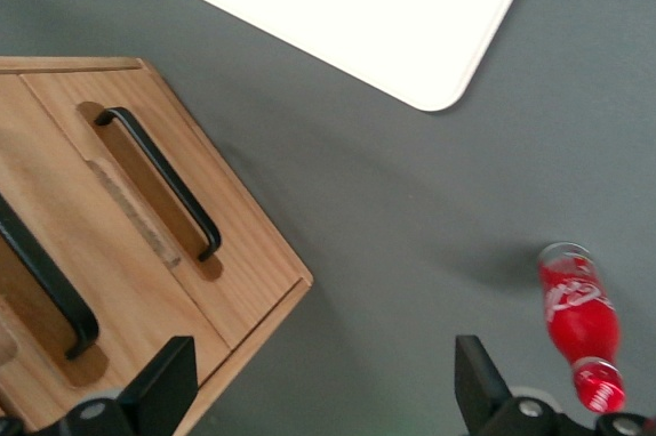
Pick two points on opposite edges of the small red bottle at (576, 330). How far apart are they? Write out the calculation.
Actual size ≈ 5.3 cm
Endpoints: (553, 342), (616, 312)
Size in the image = √((616 − 553)² + (342 − 312)²) = 70 px
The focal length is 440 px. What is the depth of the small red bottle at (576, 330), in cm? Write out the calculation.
Distance = focal length × actual size / size in the image = 440 × 5.3 / 70 = 33.3 cm
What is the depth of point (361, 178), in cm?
49.4
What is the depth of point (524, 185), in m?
0.440
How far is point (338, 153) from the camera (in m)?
0.494
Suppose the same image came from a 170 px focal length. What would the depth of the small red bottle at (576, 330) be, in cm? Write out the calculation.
Distance = focal length × actual size / size in the image = 170 × 5.3 / 70 = 12.9 cm
